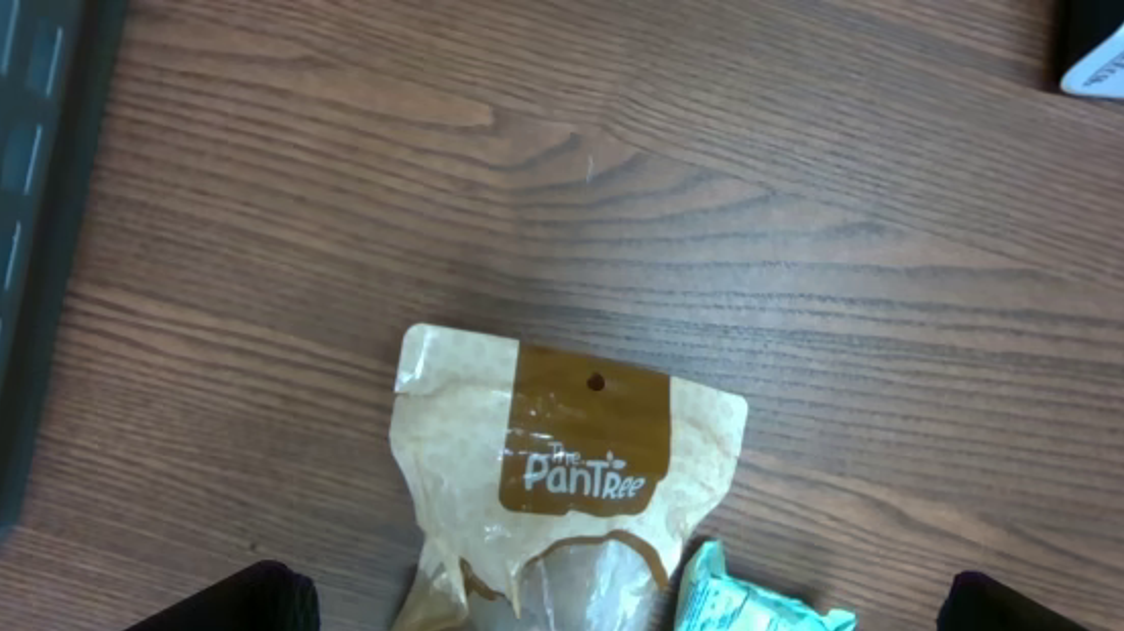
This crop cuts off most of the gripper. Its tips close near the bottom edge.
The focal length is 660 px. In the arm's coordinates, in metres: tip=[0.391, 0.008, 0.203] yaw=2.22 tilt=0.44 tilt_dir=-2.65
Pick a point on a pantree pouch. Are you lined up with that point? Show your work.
Pantree pouch: pixel (567, 450)
Spot straight below the gripper: (587, 448)
Gap right in the image ≈ -0.008 m
Gap up in the image ≈ 0.000 m
Image right, in the arm's axes = (cos(yaw), sin(yaw)) = (cos(2.22), sin(2.22)) = (-0.605, 0.797)
Image up, in the arm's axes = (-sin(yaw), cos(yaw)) = (-0.797, -0.605)
Move = gap right × image right + gap up × image up = -0.008 × (-0.605, 0.797) + 0.000 × (-0.797, -0.605) = (0.005, -0.006) m
Target = tip + move = (0.391, 0.008) + (0.005, -0.006) = (0.396, 0.002) m
Distance to move = √(0.005² + (-0.006)²) = 0.008 m
Lined up (within 0.02 m)? 0.008 < 0.02, so yes
